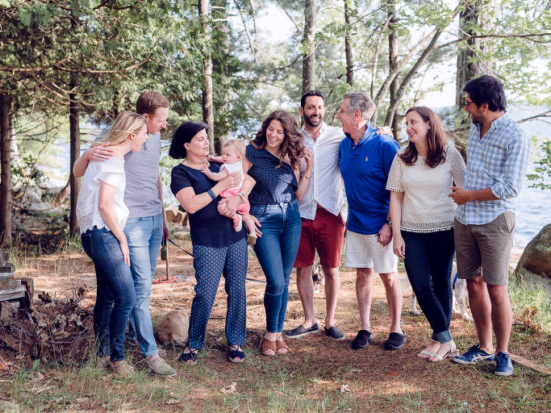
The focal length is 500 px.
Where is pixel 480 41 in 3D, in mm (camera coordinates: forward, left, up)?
(7189, -2995, 2411)

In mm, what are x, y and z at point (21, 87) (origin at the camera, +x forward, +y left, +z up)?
(7519, 3803, 1782)

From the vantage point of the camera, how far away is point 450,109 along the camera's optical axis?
7.83m

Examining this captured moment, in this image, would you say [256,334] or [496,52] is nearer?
[256,334]

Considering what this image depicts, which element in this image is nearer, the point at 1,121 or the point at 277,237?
the point at 277,237

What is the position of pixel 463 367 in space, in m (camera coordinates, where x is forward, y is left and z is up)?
(3.68, -1.41, -1.20)

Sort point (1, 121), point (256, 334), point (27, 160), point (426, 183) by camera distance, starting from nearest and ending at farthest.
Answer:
point (426, 183) → point (256, 334) → point (1, 121) → point (27, 160)

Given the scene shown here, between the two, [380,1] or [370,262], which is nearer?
[370,262]

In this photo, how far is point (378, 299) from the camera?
222 inches

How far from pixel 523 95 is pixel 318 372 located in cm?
656

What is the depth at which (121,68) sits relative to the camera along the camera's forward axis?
7022 mm

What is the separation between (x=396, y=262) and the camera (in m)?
4.15

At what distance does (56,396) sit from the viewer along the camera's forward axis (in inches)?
124

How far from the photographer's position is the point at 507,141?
10.9 feet

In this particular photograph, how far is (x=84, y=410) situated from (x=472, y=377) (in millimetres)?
2610

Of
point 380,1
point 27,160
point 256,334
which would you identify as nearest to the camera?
point 256,334

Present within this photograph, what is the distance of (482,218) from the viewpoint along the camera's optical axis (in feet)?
11.2

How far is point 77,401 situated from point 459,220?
2819 millimetres

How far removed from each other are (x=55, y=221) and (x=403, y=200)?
9.38 metres

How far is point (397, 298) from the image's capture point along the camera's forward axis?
419 centimetres

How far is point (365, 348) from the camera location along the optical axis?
422cm

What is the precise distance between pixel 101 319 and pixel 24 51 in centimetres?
505

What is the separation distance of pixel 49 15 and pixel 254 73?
24.3 ft
